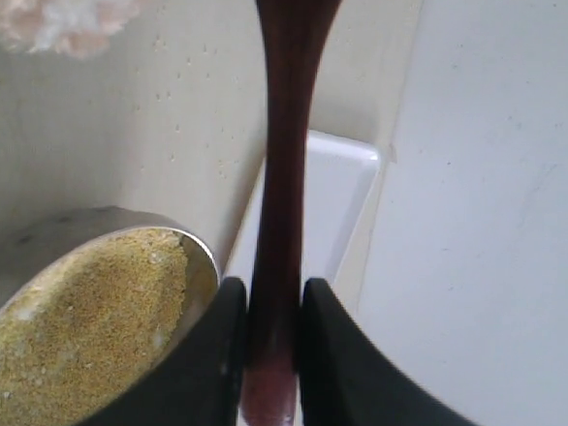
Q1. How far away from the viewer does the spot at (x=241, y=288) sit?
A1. 110 mm

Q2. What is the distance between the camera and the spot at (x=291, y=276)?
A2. 104 mm

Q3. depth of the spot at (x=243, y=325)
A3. 98 mm

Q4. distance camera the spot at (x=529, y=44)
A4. 400 mm

